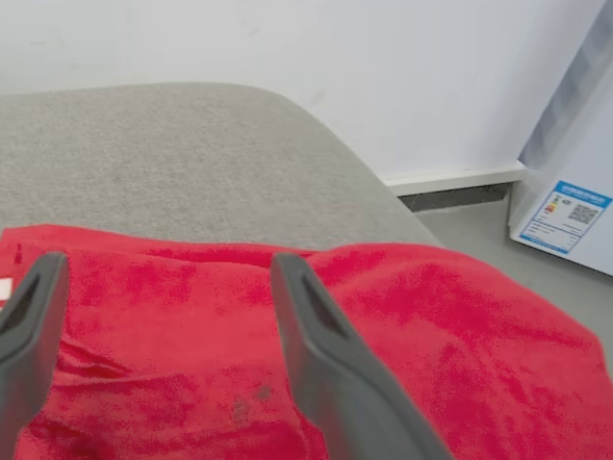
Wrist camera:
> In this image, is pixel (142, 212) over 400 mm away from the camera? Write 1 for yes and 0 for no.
0
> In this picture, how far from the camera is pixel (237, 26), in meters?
0.560 m
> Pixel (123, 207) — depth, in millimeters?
246 mm
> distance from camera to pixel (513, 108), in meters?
0.832 m
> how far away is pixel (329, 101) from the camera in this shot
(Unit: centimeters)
67.8 cm
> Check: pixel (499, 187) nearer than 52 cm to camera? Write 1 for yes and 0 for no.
0
